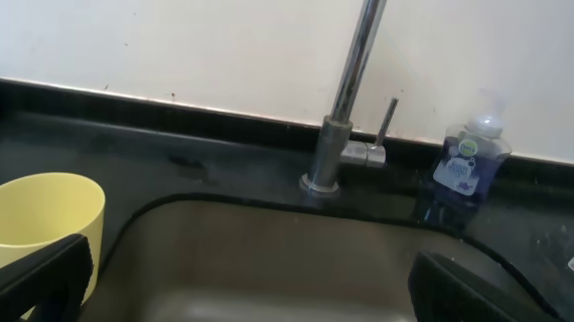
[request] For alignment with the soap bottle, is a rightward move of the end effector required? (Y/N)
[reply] Y
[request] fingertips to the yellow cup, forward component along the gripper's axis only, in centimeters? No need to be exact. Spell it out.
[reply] twelve centimetres
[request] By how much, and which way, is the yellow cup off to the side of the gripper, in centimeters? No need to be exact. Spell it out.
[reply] sixteen centimetres left
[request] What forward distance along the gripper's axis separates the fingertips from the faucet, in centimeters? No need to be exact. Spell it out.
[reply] twenty-eight centimetres
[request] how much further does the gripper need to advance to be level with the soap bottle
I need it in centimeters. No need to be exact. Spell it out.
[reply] thirty-one centimetres
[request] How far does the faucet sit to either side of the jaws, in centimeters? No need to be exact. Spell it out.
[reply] ten centimetres right
